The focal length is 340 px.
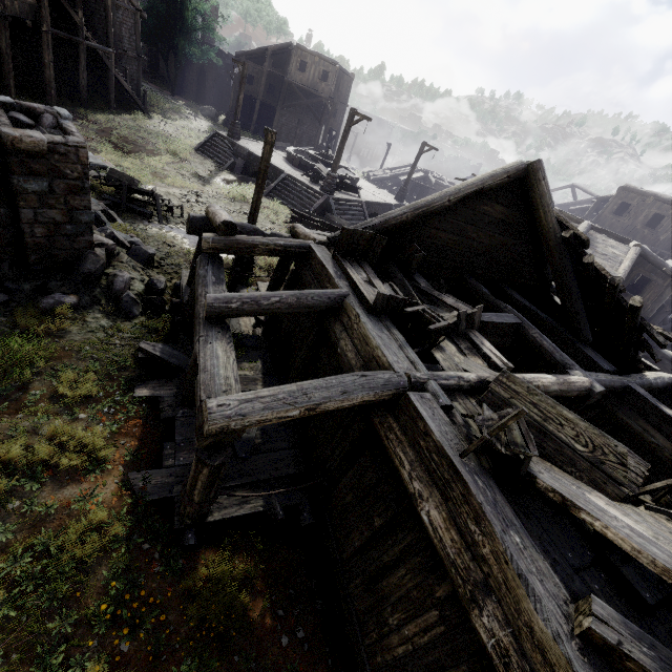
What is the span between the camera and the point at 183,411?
658cm

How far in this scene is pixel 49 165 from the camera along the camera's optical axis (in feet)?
22.5

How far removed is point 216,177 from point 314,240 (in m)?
16.9

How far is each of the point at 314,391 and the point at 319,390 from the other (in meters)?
0.07

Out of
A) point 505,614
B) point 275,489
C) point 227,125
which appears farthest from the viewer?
point 227,125

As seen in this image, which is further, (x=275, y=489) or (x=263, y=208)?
(x=263, y=208)

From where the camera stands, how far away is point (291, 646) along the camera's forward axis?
4641mm

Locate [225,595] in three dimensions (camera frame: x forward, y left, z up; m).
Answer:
(4.62, 1.52, -3.58)

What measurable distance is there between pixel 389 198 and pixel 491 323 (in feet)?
77.3

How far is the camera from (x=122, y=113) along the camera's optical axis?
2548 centimetres

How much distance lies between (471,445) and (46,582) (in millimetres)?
5251

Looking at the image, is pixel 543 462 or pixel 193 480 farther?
pixel 193 480

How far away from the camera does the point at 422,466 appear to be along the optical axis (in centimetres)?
394

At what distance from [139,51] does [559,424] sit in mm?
39043

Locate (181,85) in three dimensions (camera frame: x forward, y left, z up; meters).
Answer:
(44.41, 20.47, 33.10)

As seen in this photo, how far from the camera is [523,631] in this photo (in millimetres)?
2818

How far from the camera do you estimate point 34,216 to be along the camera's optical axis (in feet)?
23.5

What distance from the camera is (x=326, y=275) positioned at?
680cm

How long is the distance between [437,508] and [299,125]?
43.6 meters

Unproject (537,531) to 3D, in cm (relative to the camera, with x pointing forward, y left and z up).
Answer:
(341, -204, -199)

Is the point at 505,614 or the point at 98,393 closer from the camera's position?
the point at 505,614

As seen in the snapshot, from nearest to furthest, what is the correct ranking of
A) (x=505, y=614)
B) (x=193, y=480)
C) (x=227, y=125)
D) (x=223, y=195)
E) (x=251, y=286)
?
(x=505, y=614) → (x=193, y=480) → (x=251, y=286) → (x=223, y=195) → (x=227, y=125)

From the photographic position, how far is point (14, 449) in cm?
470
